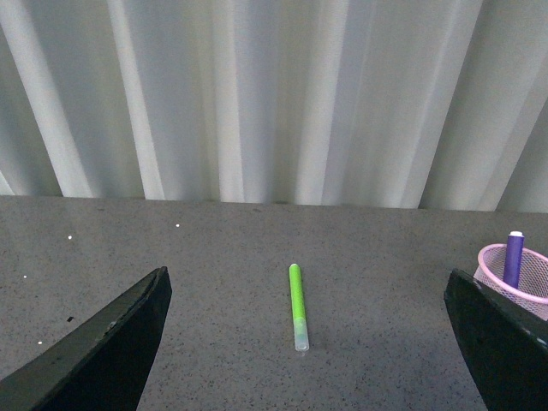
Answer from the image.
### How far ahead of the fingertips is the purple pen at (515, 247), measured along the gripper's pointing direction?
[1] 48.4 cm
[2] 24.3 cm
2

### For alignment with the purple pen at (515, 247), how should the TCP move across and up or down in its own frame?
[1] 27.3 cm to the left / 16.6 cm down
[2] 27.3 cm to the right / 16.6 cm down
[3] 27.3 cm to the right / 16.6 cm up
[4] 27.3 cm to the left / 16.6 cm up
2

